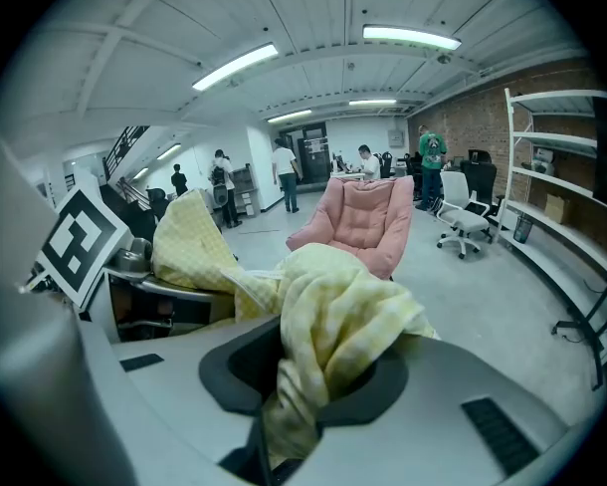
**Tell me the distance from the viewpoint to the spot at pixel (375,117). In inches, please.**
It's about 155.1 in away.

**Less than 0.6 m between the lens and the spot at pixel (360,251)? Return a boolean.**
False

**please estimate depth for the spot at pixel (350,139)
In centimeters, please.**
Roughly 446.8 cm.

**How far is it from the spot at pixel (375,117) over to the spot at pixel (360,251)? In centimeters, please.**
Straight line: 570.8 cm.

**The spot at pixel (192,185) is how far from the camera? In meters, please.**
3.954 m or so.

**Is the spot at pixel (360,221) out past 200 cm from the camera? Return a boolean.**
False

